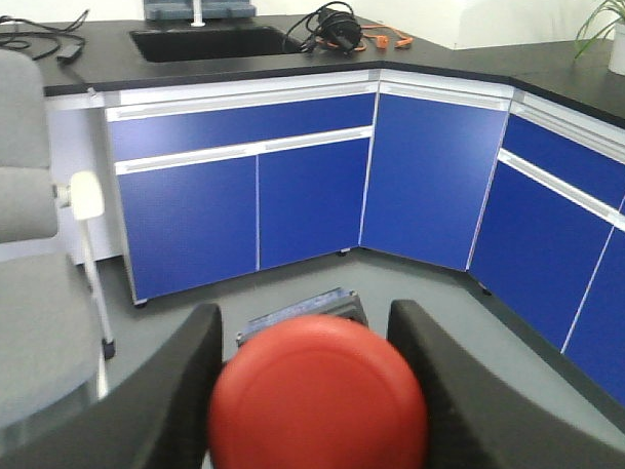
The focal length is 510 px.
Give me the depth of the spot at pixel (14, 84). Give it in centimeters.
About 101.3 cm from the camera.
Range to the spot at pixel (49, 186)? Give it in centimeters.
Roughly 109.0 cm from the viewpoint.
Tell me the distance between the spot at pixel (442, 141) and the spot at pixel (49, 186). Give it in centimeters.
Around 107.8 cm, point to point.
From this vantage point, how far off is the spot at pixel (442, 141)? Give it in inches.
60.7 in from the camera.
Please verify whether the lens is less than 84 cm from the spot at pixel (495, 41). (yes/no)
No
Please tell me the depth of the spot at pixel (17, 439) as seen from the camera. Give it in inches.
Somewhere near 46.1 in.
